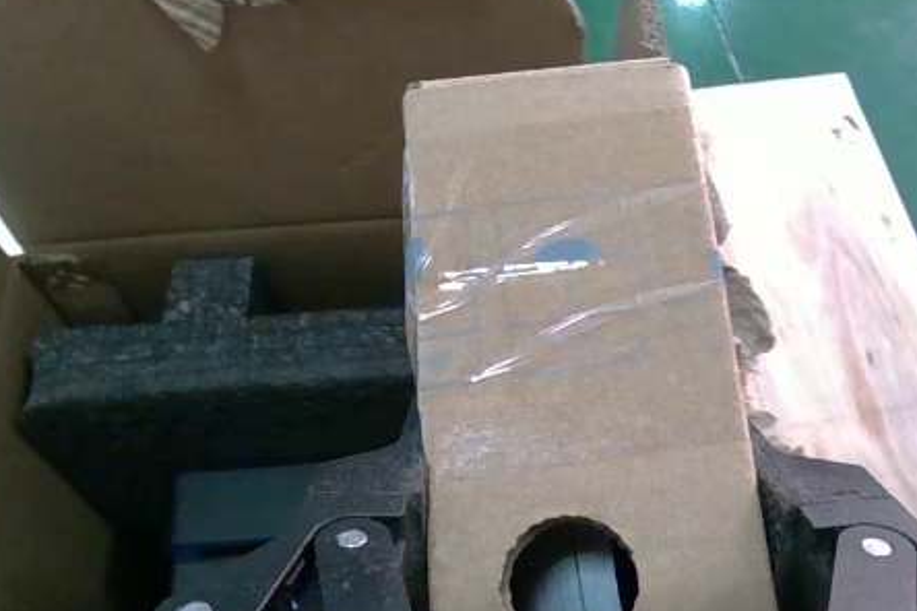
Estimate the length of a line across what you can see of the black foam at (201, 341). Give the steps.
Real size ≈ 9.9 cm
Opposite edges: (174, 272), (250, 464)
Apparent size = √((250 - 174)² + (464 - 272)²) = 206 px
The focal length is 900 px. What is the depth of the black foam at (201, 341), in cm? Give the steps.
Depth = focal length × real size / apparent size = 900 × 9.9 / 206 = 43.3 cm
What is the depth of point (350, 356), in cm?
40.5
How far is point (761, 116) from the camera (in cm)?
120.1
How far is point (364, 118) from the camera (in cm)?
37.8
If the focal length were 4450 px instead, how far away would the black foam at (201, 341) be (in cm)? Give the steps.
Depth = focal length × real size / apparent size = 4450 × 9.9 / 206 = 213.9 cm
